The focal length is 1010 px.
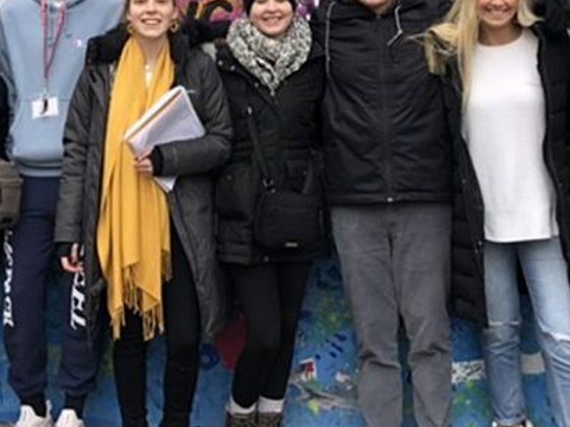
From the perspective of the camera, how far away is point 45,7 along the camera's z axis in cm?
408

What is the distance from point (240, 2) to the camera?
4.30 metres

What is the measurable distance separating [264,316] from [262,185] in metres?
0.51

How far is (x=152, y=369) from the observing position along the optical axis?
4.58 m

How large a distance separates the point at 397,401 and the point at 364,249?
2.15ft

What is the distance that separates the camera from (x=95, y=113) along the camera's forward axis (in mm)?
3820

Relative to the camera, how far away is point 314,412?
4.51 meters

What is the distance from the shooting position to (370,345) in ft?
13.1

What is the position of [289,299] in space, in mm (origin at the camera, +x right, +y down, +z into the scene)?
(15, 336, 3972)

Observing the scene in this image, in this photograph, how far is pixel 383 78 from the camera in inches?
146

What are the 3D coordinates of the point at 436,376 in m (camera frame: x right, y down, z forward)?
(0.60, 0.64, 4.03)

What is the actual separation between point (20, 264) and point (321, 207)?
1290mm

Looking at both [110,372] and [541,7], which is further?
[110,372]

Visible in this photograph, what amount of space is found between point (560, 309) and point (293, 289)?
39.9 inches

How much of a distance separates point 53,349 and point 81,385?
491 mm

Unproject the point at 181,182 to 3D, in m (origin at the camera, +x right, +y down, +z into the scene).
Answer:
(-0.39, -0.12, 3.80)

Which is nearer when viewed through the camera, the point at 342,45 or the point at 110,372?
the point at 342,45

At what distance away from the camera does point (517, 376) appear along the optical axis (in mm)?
4081

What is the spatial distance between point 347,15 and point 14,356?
1.99 meters

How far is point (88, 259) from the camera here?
3.84m
